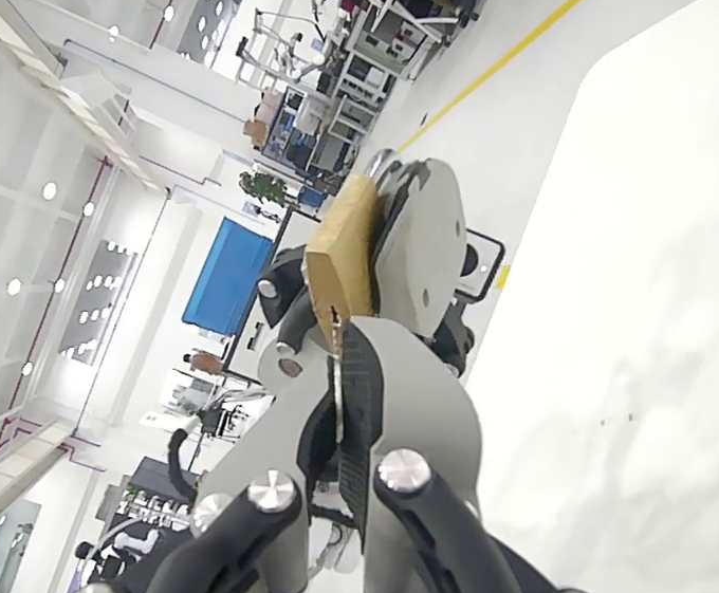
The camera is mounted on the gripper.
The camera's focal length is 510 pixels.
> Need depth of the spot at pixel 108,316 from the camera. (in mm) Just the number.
5952
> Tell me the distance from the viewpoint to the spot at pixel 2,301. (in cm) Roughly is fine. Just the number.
500
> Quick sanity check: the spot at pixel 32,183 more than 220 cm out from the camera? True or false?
True
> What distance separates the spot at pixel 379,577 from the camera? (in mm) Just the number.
85
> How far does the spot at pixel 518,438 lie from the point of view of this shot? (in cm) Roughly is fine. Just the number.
43
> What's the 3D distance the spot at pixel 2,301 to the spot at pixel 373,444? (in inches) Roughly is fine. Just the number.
244
